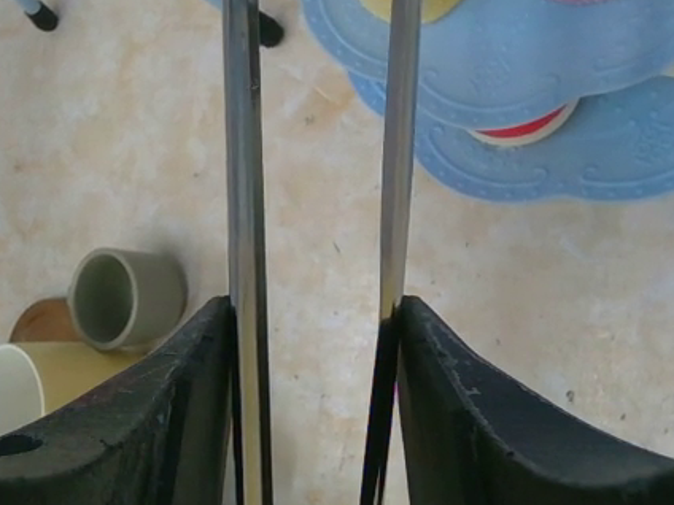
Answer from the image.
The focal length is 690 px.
Seen from the camera, which is farther off, the point at (320, 443) or the point at (499, 385)? Answer: the point at (320, 443)
Measure the straight-line distance from the point at (371, 111) to the point at (423, 127). Answer: 1.8 inches
The point at (320, 443) to the point at (499, 385), how far? Answer: 13.4 inches
Is the distance from the camera to the point at (423, 127) smaller than the distance from the camera to the point at (469, 7)? Return a boolean. Answer: false
From the camera's point of view, how much farther is the point at (293, 2) than the point at (582, 283)? Answer: 4.0 inches
